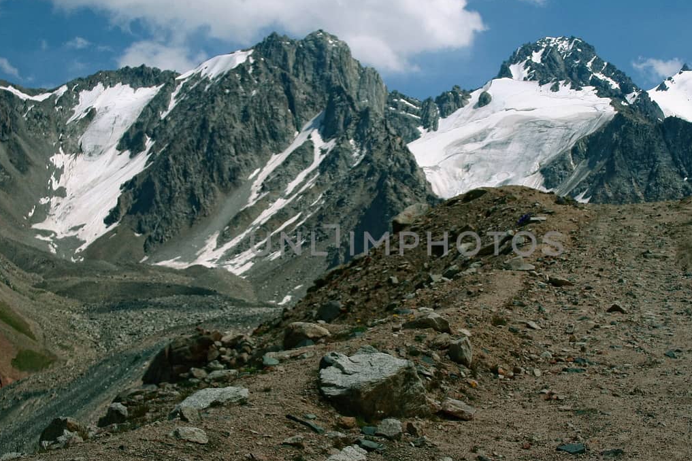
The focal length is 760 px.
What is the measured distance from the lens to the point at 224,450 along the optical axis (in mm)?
10691

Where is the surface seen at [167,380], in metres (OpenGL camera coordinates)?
(-4.51, -3.81, -19.72)

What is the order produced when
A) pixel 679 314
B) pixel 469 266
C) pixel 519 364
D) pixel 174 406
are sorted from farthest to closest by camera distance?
pixel 469 266 → pixel 679 314 → pixel 519 364 → pixel 174 406

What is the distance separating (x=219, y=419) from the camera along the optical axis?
11620mm

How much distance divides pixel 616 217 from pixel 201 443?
1050 inches

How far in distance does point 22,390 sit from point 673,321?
171 ft

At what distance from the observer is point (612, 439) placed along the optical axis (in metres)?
11.8

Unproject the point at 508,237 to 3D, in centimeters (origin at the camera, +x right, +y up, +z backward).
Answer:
(581, -26, -2688)

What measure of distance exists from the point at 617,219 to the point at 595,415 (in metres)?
21.4

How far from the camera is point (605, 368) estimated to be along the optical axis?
51.2 feet

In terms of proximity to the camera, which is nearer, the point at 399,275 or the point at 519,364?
the point at 519,364

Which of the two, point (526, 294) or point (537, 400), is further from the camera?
point (526, 294)

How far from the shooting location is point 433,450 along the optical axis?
454 inches

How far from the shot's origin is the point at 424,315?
1680 cm

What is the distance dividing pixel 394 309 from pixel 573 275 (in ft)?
22.1

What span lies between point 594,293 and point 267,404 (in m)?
12.5

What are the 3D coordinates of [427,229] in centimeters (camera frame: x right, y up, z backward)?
(320, 3, -2961)

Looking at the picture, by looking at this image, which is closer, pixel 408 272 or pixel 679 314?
pixel 679 314

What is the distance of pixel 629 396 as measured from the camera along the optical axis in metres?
13.9

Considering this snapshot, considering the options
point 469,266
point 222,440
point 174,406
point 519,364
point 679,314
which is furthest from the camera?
point 469,266

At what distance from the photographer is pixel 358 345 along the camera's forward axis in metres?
14.9

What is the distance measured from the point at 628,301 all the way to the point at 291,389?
1194 centimetres

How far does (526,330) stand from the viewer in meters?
17.9
